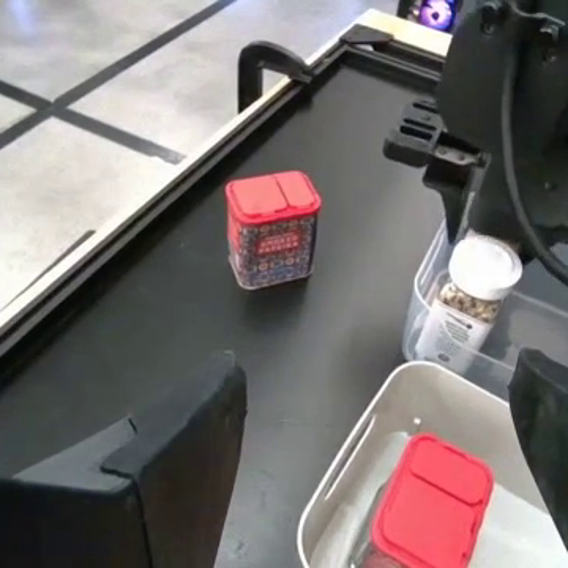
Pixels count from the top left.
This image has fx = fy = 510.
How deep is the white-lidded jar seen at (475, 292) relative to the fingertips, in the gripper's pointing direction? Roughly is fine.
Looks like 21 cm.

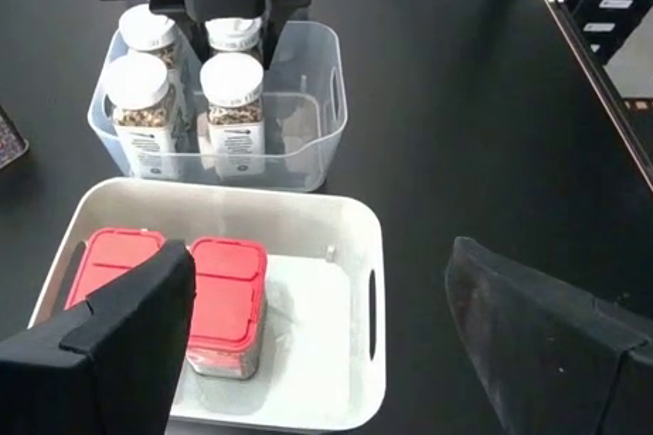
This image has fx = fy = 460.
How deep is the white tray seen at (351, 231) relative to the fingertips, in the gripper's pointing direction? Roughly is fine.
Looks like 19 cm.

